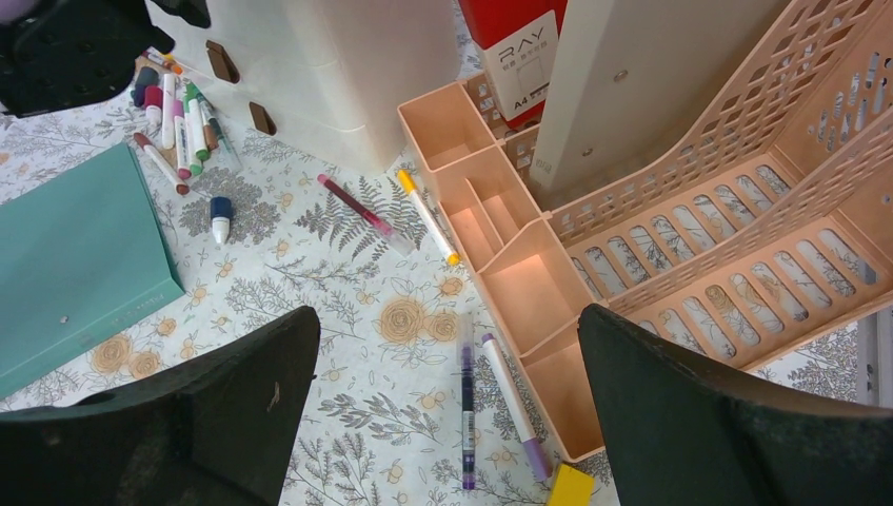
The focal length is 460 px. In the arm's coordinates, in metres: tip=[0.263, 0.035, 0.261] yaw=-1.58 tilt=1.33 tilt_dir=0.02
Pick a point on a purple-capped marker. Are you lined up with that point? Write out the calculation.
Purple-capped marker: at (540, 466)
Spot straight below the gripper: (489, 415)
Gap right in the image ≈ 0.038 m
Gap up in the image ≈ -0.040 m
Image right, in the arm's axes = (cos(yaw), sin(yaw)) = (cos(-1.58), sin(-1.58)) = (-0.009, -1.000)
Image up, in the arm's axes = (-sin(yaw), cos(yaw)) = (1.000, -0.009)
Move = gap right × image right + gap up × image up = 0.038 × (-0.009, -1.000) + (-0.040) × (1.000, -0.009) = (-0.040, -0.038) m
Goal = tip + move = (0.263, 0.035) + (-0.040, -0.038) = (0.223, -0.003) m
Distance to move = √((-0.040)² + (-0.038)²) = 0.055 m
Lined up (within 0.02 m)? 0.055 ≥ 0.02, so no
